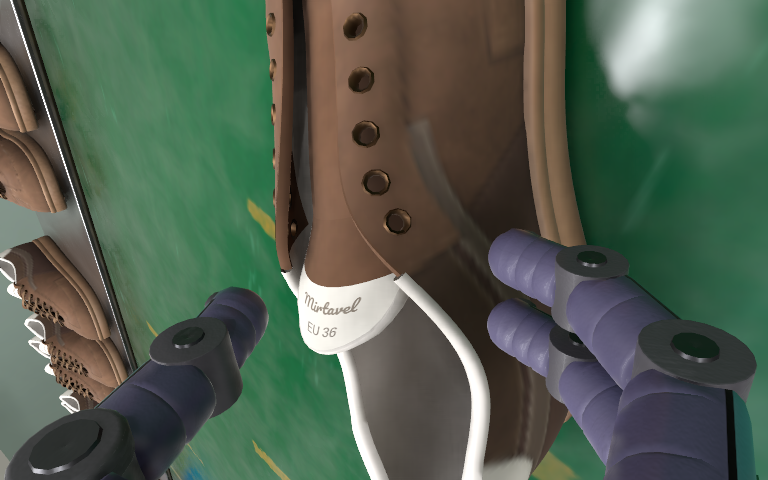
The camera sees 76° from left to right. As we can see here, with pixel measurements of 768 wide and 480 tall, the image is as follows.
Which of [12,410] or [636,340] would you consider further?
[12,410]

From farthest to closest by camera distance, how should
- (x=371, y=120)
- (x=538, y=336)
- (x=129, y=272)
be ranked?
(x=129, y=272) → (x=371, y=120) → (x=538, y=336)

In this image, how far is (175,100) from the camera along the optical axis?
0.333m

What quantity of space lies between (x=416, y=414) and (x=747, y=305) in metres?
0.115

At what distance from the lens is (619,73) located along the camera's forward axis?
0.139 metres

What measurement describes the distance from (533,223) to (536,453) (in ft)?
0.224

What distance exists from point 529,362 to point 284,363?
0.333 metres

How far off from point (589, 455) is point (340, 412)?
19.7 cm

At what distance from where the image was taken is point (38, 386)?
7.887 feet

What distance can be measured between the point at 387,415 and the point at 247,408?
1.250ft

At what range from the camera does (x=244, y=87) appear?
27.0 centimetres

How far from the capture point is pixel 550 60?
137 mm

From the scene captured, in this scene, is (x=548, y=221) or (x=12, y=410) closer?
(x=548, y=221)

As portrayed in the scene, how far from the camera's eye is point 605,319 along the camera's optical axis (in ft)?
0.213

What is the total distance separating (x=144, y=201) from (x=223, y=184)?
0.568 feet

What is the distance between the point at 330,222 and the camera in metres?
0.133

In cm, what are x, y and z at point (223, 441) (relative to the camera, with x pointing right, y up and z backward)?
(-21.3, -26.7, -64.7)

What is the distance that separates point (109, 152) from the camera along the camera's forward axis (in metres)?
0.475

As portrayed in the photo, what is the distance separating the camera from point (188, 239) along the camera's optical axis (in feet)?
1.398

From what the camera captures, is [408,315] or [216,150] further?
[216,150]

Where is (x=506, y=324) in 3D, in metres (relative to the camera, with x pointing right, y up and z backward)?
(0.023, -0.016, -0.091)

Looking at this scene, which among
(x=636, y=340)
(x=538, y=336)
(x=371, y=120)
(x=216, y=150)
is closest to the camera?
(x=636, y=340)

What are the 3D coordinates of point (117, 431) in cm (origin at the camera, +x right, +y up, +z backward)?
(-3.3, -2.4, -6.1)
